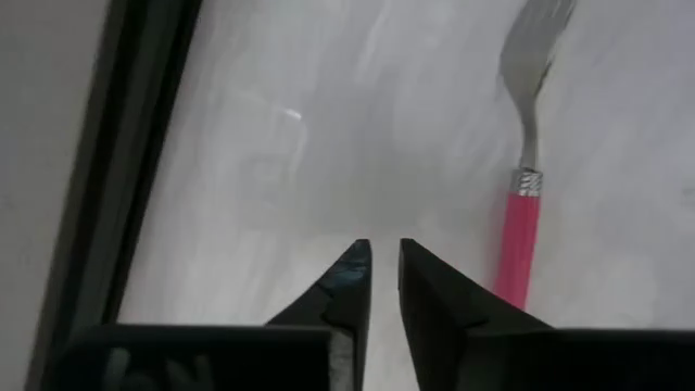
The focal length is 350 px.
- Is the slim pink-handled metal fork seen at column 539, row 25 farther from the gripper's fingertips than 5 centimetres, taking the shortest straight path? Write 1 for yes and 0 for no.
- 1
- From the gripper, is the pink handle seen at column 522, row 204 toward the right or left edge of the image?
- Right
